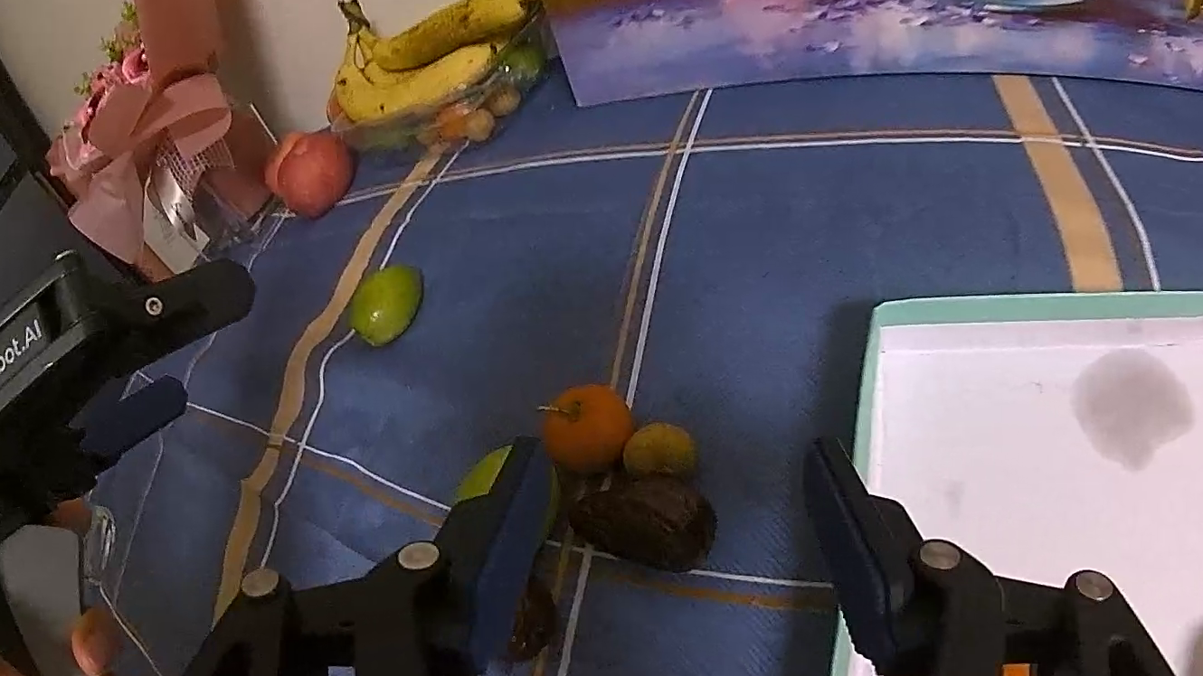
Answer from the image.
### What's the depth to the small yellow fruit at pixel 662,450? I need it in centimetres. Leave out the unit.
19.2

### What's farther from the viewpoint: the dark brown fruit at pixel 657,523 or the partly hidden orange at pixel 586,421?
partly hidden orange

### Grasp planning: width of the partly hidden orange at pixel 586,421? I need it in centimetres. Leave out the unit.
3.5

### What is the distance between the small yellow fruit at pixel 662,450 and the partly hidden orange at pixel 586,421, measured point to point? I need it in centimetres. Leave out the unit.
3.1

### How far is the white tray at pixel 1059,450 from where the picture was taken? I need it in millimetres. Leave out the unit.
161

